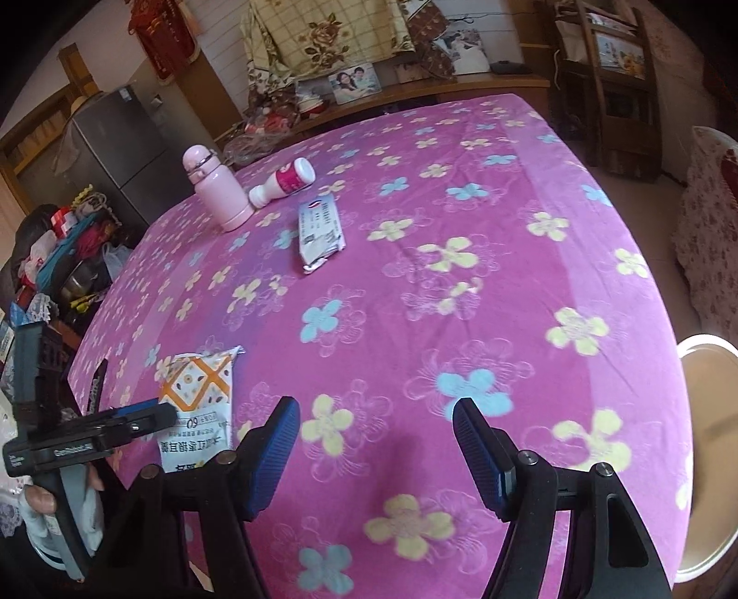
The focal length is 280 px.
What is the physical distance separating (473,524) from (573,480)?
0.07 m

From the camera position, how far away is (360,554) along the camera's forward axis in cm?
11.6

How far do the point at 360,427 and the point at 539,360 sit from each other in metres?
0.11

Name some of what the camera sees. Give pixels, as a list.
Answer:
- white bin (705,442)

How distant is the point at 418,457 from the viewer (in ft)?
0.46

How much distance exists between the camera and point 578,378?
0.423 feet

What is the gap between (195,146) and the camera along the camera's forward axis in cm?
31.5

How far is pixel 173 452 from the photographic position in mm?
169

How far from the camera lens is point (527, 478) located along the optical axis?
6.4 cm

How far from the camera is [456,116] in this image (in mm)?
426

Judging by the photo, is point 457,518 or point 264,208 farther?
point 264,208

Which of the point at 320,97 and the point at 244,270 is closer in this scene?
the point at 244,270

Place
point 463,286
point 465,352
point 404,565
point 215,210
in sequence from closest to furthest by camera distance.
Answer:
point 404,565, point 465,352, point 463,286, point 215,210

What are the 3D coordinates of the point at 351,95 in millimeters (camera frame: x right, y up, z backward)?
(-115, 1203, -1121)

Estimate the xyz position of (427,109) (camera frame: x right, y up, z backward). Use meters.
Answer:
(0.125, 0.497, -0.507)

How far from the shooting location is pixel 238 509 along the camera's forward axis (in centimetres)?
5.9

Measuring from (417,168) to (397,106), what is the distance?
117.9 cm

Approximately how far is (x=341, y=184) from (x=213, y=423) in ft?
1.12
